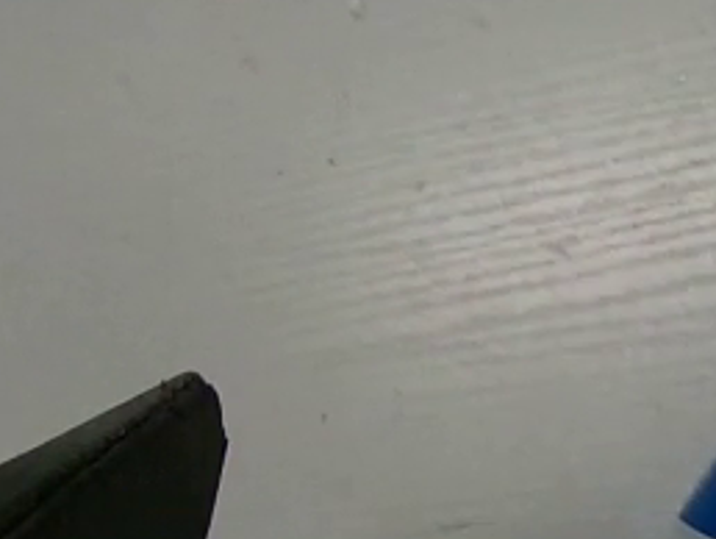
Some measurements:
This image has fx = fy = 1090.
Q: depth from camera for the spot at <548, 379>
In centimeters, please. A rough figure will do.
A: Depth: 25 centimeters.
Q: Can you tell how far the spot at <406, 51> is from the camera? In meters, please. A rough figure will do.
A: Estimated at 0.27 meters.
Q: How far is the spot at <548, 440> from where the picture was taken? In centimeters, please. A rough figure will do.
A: Somewhere near 24 centimeters.
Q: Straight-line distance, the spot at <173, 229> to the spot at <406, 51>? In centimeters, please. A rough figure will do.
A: About 7 centimeters apart.
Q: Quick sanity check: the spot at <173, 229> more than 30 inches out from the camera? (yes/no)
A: no
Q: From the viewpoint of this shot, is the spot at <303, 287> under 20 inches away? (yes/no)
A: yes
